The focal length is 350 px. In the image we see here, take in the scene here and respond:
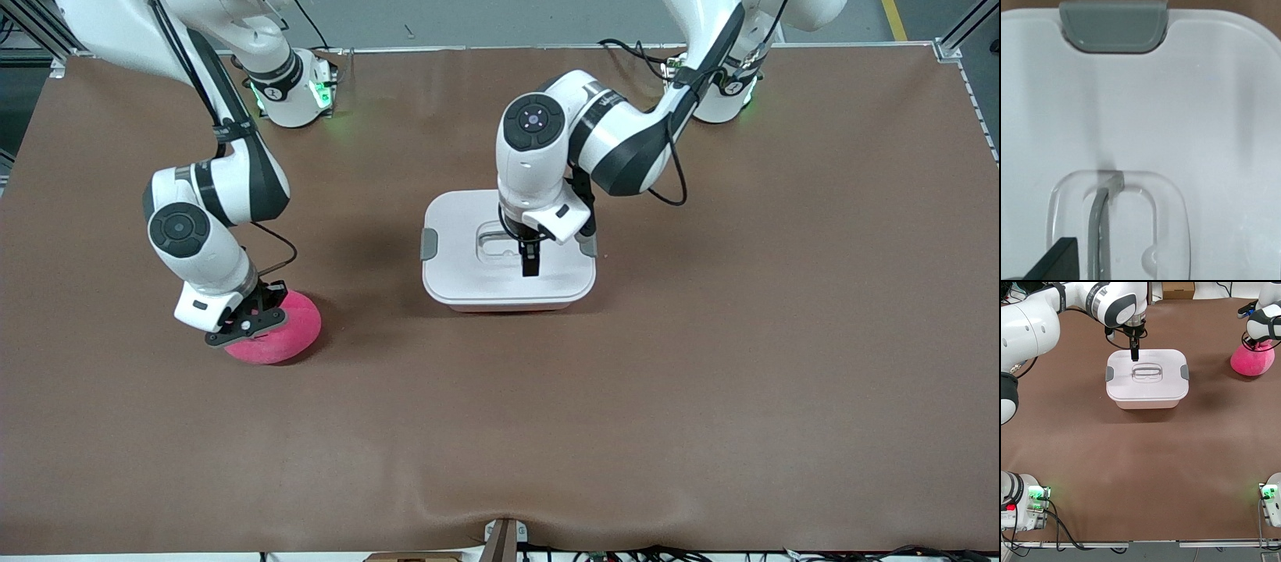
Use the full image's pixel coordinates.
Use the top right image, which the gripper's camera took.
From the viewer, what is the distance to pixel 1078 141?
0.751 ft

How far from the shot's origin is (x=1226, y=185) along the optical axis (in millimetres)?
215

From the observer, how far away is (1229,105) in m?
0.205

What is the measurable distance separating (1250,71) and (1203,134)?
4.8 cm

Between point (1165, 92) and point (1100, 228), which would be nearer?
point (1165, 92)

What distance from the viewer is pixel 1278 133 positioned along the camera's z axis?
7.94 inches

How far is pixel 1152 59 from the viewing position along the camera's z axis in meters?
0.208

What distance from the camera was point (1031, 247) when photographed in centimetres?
25.2

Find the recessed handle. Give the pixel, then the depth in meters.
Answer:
(1100, 248), 0.241 meters

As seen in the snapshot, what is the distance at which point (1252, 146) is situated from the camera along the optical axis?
0.207 metres

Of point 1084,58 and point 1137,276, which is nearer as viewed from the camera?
point 1084,58

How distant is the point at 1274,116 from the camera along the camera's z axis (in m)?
0.200

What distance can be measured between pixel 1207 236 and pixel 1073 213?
0.091 meters

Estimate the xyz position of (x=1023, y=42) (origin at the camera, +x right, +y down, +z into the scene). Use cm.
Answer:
(-7.0, -6.0, 22.3)

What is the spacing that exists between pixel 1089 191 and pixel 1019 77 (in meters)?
0.085

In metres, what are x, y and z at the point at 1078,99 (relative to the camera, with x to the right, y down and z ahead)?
(-0.037, -0.025, 0.223)

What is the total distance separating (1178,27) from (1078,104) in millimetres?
78
